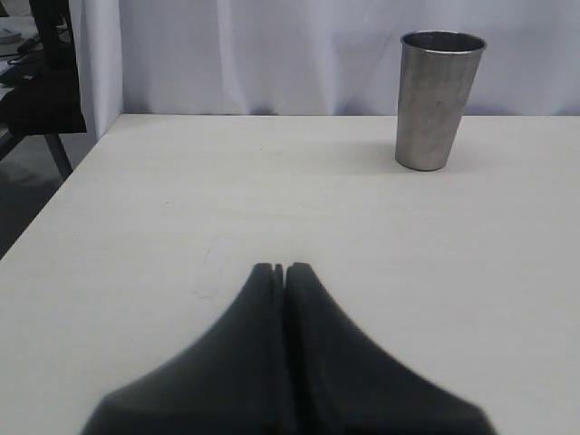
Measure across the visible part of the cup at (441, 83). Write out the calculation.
True span ≈ 15.5 cm
Edge pixels: (437, 168), (444, 31)
Span in pixels = √((444 − 437)² + (168 − 31)²) = 137 px
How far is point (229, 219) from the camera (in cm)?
45.2
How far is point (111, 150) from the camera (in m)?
0.576
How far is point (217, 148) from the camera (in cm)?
58.3
